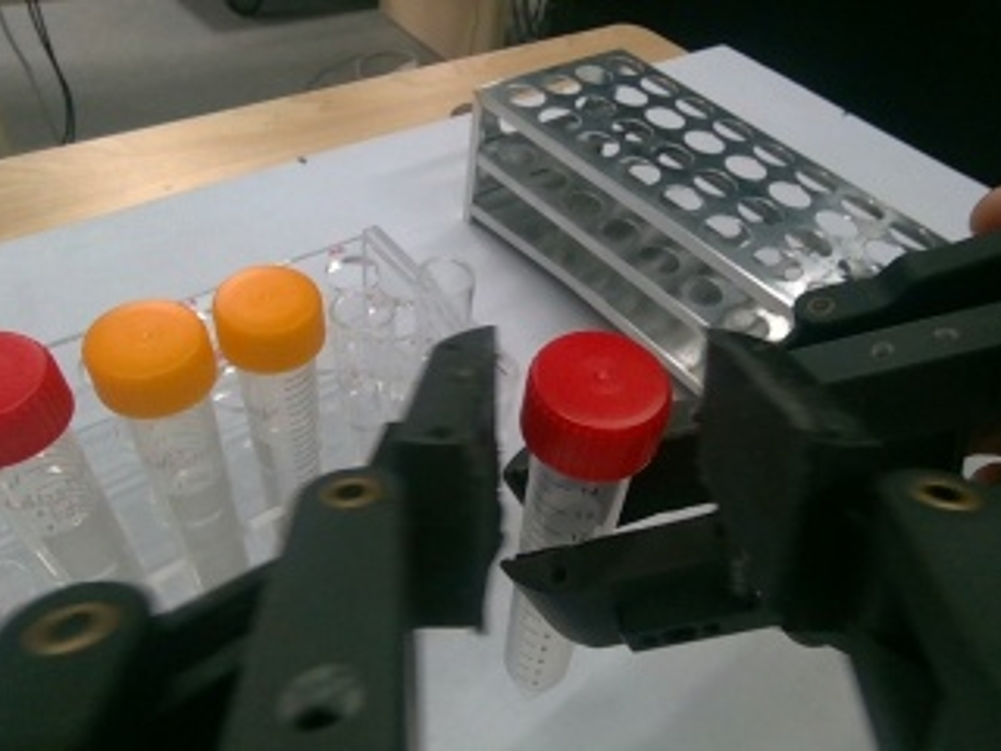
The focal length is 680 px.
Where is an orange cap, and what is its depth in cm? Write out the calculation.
Pixel: (148, 352)
Opposite edges: (132, 305), (169, 415)
Apparent size = √((169 - 132)² + (415 - 305)²) = 116 px
Real size ≈ 2.1 cm
Depth = focal length × real size / apparent size = 680 × 2.1 / 116 = 12.3 cm
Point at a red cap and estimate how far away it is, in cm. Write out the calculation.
Pixel: (599, 383)
Opposite edges: (525, 393), (667, 419)
Apparent size = √((667 - 525)² + (419 - 393)²) = 144 px
Real size ≈ 2.1 cm
Depth = focal length × real size / apparent size = 680 × 2.1 / 144 = 9.9 cm
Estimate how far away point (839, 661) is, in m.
0.230
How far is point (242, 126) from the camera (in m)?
0.427
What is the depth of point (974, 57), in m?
0.857
